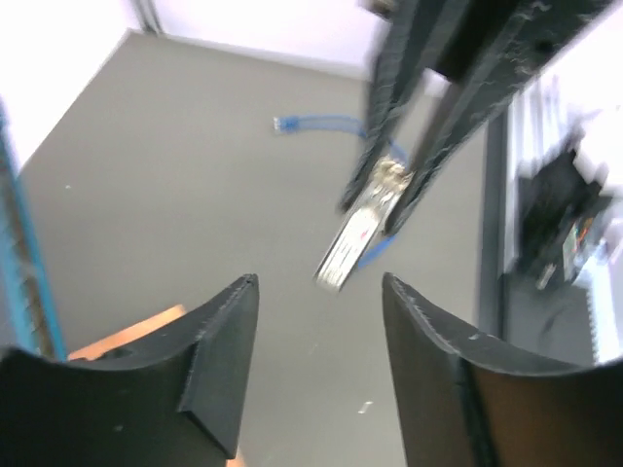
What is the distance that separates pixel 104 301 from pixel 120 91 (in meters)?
0.389

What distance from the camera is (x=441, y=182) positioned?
1.975 ft

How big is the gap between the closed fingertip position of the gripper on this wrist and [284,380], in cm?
34.2

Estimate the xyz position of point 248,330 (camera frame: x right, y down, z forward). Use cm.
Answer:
(-2.4, 3.4, 13.3)

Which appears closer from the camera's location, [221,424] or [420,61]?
[221,424]

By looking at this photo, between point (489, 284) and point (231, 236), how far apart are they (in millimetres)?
366

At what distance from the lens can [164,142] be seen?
61.0cm

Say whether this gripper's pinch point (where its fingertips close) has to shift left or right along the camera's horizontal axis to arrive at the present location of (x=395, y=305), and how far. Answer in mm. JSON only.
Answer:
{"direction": "right", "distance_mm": 24}

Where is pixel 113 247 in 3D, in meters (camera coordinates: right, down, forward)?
(-0.278, 0.018, 0.517)

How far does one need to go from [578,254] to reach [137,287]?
0.598 meters

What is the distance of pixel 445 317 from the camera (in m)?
0.098

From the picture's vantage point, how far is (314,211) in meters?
0.563

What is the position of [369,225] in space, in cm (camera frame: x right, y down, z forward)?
(2.1, -0.4, 15.3)

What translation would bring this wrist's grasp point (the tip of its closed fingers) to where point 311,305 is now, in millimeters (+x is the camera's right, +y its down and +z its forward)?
(-7, 73, 348)

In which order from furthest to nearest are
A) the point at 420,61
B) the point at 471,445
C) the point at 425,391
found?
the point at 420,61 > the point at 425,391 > the point at 471,445

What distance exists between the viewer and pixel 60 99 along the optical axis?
2.074 ft

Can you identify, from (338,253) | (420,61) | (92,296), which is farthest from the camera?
(92,296)

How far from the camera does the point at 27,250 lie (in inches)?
8.67

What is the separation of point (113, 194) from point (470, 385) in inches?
23.59

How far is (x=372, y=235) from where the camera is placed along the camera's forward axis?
0.154 m

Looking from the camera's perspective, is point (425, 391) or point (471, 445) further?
point (425, 391)

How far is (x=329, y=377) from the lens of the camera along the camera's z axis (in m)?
0.456

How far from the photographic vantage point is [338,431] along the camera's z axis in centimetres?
42.9

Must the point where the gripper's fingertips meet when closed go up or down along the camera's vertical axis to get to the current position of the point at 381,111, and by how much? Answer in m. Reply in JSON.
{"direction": "up", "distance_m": 0.065}

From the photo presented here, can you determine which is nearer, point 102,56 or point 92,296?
point 92,296

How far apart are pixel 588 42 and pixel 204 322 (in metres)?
0.774

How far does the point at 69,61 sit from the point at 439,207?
2.148 ft
